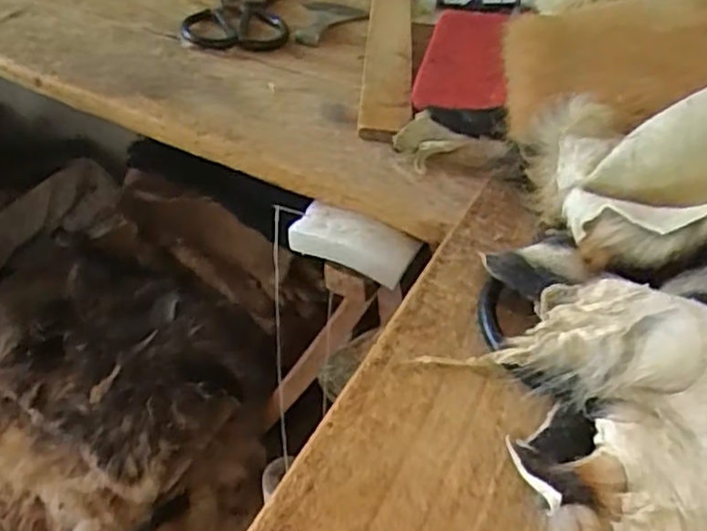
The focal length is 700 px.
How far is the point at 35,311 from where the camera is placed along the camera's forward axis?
1.248 meters

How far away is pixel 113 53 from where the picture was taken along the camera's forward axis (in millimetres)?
677

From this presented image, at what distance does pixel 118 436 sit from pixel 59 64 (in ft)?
2.403

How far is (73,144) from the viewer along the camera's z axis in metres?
1.779

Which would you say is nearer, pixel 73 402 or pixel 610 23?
pixel 610 23

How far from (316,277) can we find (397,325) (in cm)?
84.0

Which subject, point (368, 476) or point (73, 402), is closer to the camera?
point (368, 476)

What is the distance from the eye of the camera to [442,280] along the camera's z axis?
0.425m

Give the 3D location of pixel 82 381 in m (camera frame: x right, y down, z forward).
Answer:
(-0.466, 0.200, 1.169)

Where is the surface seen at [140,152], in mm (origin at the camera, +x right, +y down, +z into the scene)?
(-452, -241, 1449)

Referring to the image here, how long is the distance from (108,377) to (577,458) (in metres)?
0.975

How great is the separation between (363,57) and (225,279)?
78.5 cm

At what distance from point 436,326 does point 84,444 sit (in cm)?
95.9

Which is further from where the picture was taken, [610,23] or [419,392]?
[610,23]

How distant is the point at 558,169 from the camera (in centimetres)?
44.0

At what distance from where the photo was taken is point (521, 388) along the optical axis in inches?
14.53

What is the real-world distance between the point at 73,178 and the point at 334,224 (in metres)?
1.316

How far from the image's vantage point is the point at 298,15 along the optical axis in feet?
2.596

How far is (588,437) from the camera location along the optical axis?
34.4 centimetres

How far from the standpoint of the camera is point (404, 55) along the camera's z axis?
0.673 metres

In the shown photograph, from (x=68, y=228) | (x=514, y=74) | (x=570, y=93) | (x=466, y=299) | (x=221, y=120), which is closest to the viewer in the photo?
(x=466, y=299)

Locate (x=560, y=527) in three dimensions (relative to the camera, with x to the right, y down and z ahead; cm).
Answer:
(8.9, 11.4, 31.9)

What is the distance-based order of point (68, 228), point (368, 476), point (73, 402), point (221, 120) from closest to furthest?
1. point (368, 476)
2. point (221, 120)
3. point (73, 402)
4. point (68, 228)
